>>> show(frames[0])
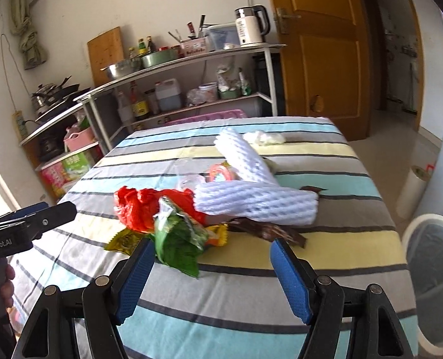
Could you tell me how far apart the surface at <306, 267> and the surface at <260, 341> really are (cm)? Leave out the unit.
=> 7.8
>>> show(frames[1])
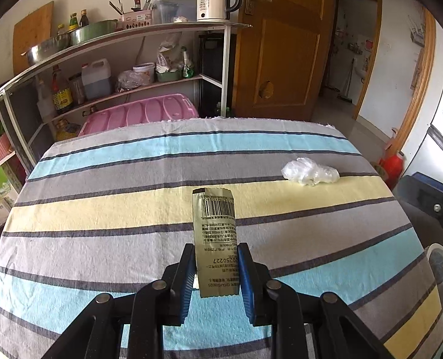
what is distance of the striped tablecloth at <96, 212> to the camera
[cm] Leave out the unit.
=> 15.9
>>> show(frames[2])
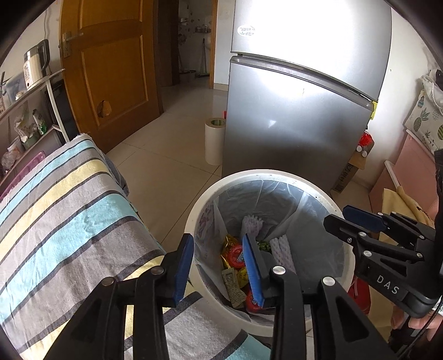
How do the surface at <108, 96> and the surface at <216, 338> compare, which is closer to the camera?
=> surface at <216, 338>
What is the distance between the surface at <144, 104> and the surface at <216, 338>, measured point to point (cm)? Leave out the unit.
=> 151.3
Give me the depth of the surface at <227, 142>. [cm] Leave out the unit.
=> 66.1
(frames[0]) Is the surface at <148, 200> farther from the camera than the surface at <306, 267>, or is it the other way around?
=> surface at <148, 200>
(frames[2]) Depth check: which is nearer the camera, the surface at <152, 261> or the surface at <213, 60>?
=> surface at <152, 261>
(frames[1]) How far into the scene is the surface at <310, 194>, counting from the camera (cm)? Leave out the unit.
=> 19.3
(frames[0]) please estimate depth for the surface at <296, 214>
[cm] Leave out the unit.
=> 15.0
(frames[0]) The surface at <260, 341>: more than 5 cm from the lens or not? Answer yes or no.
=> Yes
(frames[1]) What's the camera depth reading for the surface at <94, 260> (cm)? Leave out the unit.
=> 12.3
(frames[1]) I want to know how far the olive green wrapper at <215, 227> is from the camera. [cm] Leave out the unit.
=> 11.6
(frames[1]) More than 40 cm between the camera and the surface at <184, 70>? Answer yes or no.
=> Yes
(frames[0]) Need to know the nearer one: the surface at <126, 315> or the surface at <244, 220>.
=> surface at <126, 315>
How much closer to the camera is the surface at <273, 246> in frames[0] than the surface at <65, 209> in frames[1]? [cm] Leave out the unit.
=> 4.9
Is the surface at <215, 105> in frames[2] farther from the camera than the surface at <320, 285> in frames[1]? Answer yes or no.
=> Yes
